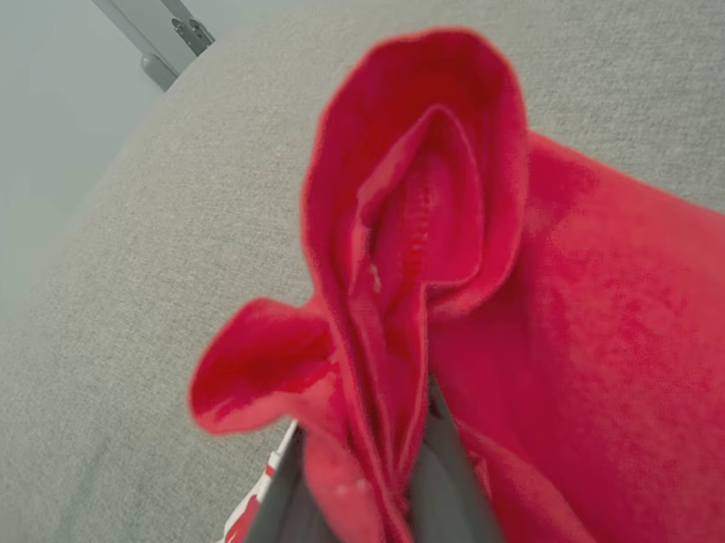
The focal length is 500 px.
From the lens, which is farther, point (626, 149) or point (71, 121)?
point (71, 121)

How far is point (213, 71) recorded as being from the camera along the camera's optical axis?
437 millimetres

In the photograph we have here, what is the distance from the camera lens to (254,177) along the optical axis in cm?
30.0

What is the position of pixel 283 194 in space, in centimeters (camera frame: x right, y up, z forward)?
(-4.2, 4.2, 27.4)

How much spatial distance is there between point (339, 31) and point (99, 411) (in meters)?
0.292

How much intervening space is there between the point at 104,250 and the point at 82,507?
17.9 centimetres

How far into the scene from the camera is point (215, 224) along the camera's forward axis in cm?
29.2

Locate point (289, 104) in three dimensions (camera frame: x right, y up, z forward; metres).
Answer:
(-0.048, 0.109, 0.332)

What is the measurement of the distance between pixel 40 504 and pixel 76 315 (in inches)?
4.67

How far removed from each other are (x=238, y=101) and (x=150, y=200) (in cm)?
9.7

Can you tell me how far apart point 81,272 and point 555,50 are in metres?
0.326

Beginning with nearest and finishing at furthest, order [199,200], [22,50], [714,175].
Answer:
[714,175]
[199,200]
[22,50]

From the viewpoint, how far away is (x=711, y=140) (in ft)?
0.569

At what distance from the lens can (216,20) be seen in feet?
3.243

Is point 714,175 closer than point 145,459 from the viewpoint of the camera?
Yes

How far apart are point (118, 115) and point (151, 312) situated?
2.857ft

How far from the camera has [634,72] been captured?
0.208 metres

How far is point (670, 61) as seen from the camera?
0.202 metres

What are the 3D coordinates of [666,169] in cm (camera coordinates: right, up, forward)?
(10.5, 3.5, 17.4)

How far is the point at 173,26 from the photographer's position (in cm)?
106.2

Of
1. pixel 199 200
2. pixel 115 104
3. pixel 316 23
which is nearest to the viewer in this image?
pixel 199 200

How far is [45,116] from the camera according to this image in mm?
902

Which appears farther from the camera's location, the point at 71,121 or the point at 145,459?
the point at 71,121
